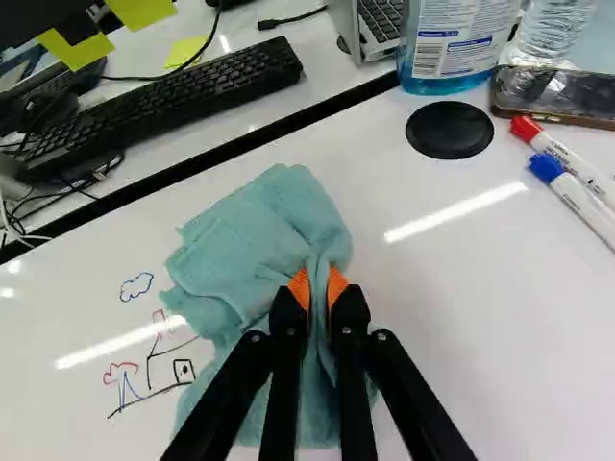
camera depth of the glossy tabletop located at <461, 307>: 18.4cm
distance from camera to pixel <172, 104>: 31.4cm
pixel <224, 15> z distance from camera: 46.7cm
the glossy tabletop located at <461, 307> → pixel <224, 15> length: 67.0cm
